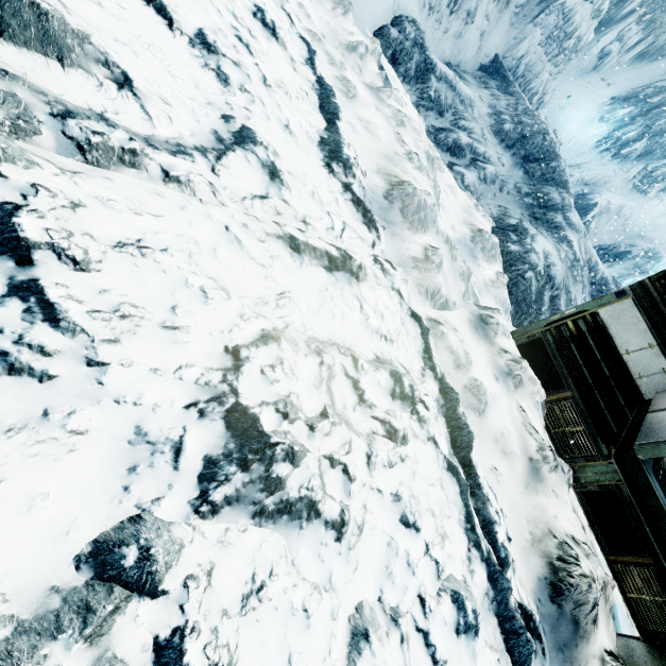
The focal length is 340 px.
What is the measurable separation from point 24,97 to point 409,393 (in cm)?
431

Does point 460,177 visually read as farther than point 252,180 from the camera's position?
Yes

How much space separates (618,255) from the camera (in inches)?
845

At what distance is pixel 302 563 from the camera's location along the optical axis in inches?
92.5

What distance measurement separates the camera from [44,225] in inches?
74.1

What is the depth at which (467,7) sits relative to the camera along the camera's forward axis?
50.8 ft

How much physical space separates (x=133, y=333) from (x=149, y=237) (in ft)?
2.61

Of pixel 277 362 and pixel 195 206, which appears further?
pixel 195 206

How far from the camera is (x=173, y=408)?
6.93 feet

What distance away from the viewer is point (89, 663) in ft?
4.41

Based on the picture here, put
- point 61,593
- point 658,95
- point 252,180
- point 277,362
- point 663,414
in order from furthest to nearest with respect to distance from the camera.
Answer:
point 658,95 → point 663,414 → point 252,180 → point 277,362 → point 61,593

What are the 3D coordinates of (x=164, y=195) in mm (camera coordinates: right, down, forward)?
(-1422, -1154, 2866)

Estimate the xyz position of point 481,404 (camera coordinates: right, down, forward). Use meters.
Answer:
(2.63, 1.26, 6.02)

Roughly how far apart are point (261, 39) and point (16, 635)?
23.6ft

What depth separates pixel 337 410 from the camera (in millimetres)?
3253

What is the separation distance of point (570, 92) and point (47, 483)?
37.4 metres

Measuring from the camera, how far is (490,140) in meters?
14.4

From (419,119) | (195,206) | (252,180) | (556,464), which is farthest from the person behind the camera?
(419,119)

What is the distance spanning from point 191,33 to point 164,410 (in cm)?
467

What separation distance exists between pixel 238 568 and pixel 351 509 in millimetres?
1077

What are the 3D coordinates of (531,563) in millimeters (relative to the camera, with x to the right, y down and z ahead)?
(3050, 3538, 5212)

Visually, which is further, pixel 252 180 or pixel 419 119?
pixel 419 119

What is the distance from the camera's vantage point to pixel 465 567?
4012 millimetres
